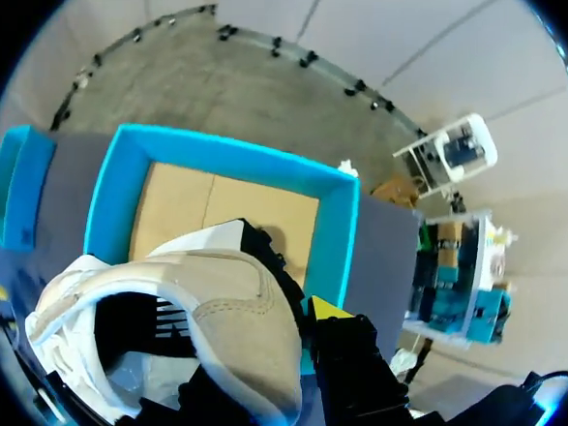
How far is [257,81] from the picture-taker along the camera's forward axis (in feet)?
4.234

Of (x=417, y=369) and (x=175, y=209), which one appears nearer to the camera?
(x=175, y=209)

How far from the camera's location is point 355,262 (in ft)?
1.386

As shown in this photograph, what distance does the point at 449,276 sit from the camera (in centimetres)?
89.3

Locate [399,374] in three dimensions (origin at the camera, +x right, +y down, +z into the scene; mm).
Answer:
(1027, 1455, 1186)

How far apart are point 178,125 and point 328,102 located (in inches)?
43.76

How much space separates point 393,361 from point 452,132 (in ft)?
6.624

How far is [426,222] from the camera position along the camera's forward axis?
1.194 metres

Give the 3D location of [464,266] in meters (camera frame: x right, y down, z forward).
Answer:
(1.087, 0.311, 0.834)

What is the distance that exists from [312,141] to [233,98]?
2.066 feet

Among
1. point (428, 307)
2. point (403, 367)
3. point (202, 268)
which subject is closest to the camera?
point (202, 268)

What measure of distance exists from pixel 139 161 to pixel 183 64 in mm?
1513

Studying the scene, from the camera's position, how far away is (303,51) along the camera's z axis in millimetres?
1374

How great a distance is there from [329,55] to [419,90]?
812 millimetres

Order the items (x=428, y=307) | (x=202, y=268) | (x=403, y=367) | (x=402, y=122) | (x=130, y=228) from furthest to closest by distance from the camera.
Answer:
(x=402, y=122)
(x=403, y=367)
(x=428, y=307)
(x=130, y=228)
(x=202, y=268)

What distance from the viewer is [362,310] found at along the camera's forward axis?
1.337 feet

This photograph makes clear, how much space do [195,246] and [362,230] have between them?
1.310 ft

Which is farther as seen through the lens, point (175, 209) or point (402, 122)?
point (402, 122)

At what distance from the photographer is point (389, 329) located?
418 millimetres

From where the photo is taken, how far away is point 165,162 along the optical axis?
1.105 feet

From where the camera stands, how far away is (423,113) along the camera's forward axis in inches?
54.95

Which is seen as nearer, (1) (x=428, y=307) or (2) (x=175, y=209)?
(2) (x=175, y=209)

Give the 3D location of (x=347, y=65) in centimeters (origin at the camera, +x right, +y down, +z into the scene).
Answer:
(52.1, -127.3, 134.7)
